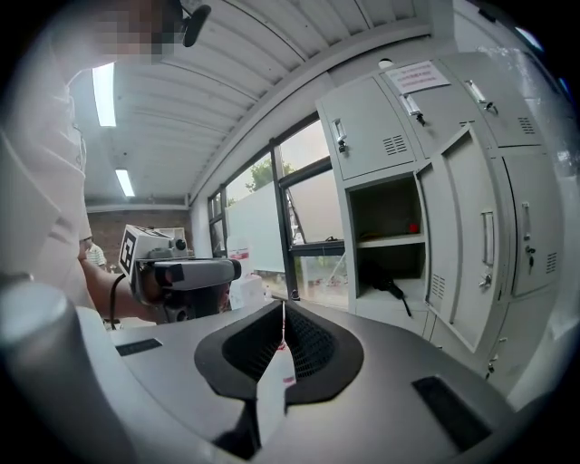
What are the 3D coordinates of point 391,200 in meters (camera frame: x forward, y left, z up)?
(0.677, -0.588, 0.177)

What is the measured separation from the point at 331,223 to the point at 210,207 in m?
3.155

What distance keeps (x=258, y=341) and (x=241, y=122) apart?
217.4 cm

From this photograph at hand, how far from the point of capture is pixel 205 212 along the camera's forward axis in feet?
10.448

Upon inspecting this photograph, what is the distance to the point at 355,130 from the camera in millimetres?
431

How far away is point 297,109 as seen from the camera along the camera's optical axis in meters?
1.254

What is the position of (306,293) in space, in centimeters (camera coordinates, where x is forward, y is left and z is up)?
(163.4, -21.9, -78.2)

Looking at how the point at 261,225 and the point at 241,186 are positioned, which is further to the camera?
the point at 241,186

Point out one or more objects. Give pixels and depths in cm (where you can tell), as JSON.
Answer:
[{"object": "closing door", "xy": [462, 245]}, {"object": "open grey metal locker", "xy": [348, 237], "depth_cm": 49.5}]

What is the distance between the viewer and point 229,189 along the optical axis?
2643mm

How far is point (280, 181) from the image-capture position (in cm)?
163.2

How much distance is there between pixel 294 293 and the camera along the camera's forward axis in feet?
5.135

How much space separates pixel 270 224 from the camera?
186.8cm

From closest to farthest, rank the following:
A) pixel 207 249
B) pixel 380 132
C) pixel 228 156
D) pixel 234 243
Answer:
pixel 380 132, pixel 234 243, pixel 228 156, pixel 207 249

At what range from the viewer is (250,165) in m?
2.105

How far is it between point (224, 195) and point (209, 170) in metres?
0.604

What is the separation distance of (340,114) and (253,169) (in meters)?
1.915

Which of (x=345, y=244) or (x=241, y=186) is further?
(x=241, y=186)
